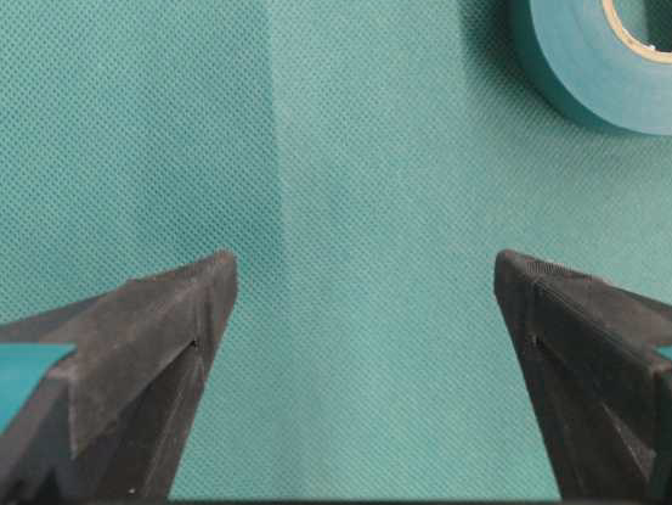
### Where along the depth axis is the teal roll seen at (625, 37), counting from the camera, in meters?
about 0.193 meters

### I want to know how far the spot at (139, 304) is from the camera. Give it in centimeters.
about 12.4 centimeters

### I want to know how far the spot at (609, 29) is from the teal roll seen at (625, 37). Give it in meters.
about 0.005 meters

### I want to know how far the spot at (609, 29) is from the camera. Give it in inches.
about 7.6 inches

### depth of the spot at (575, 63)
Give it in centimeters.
about 19.3 centimeters

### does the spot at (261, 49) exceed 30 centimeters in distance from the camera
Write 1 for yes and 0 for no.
0

